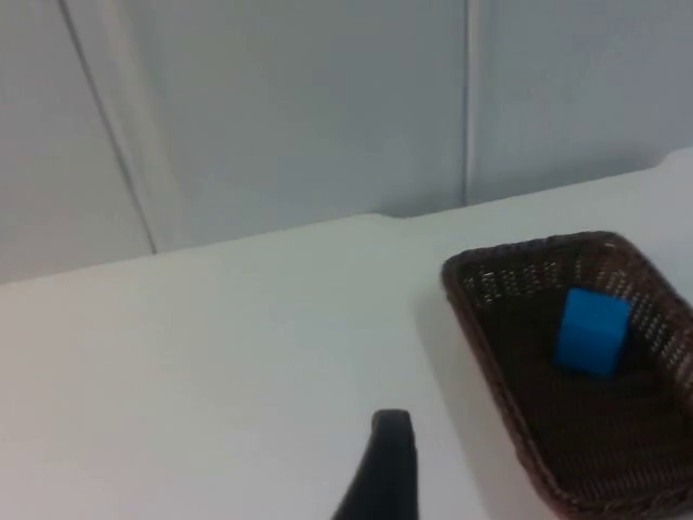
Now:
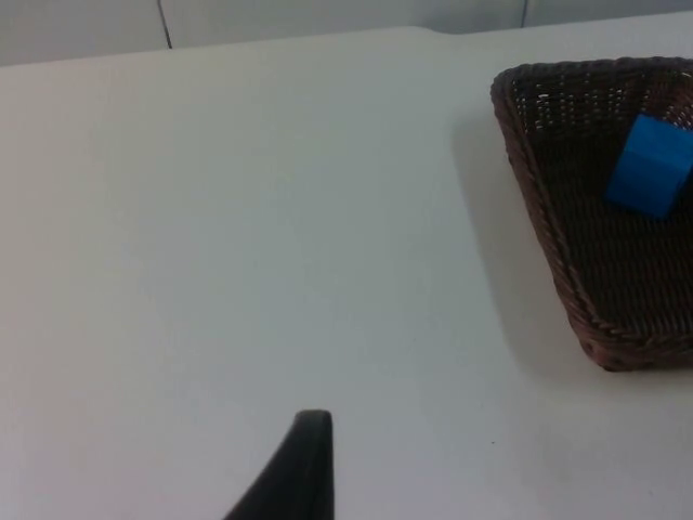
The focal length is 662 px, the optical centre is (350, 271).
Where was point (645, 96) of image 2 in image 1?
[577, 266]
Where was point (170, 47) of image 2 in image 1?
[152, 251]
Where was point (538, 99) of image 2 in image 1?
[484, 277]
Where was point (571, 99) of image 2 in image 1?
[512, 274]
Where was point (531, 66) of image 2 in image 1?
[472, 252]
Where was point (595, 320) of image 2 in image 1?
[557, 492]
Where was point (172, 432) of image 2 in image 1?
out of view
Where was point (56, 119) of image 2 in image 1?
[49, 330]
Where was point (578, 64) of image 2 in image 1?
[513, 246]
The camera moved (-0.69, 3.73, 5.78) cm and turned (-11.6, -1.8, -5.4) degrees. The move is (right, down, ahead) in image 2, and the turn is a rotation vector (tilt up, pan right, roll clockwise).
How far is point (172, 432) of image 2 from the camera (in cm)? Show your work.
In image 1: out of view, so can't triangulate
Estimated depth ≈ 43.2 cm
